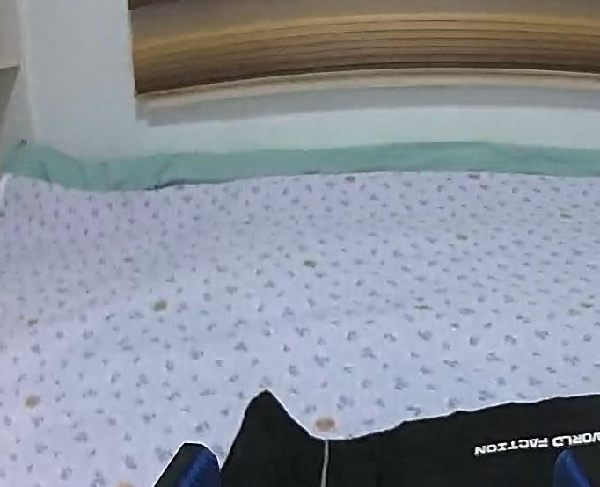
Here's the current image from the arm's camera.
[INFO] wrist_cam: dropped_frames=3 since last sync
**Question:** Could you estimate how far the surface at (268, 198) is from the camera? (in millimeters)
**Answer:** 924

**Question:** The surface at (564, 237) vs the surface at (521, 47): is the first one farther from the camera? Return a boolean.
**Answer:** false

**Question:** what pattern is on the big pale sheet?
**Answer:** small scattered floral-like print

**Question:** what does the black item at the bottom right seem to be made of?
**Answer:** fabric, looks like cloth

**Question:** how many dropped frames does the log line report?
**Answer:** 3 frames

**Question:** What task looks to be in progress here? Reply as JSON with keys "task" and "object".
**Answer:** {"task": "probably handling or folding a garment", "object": "black cloth item with white lettering"}

**Question:** Check which of the surface at (504, 111) and the whole bed at (404, 276) is farther from the camera.
**Answer:** surface at (504, 111)

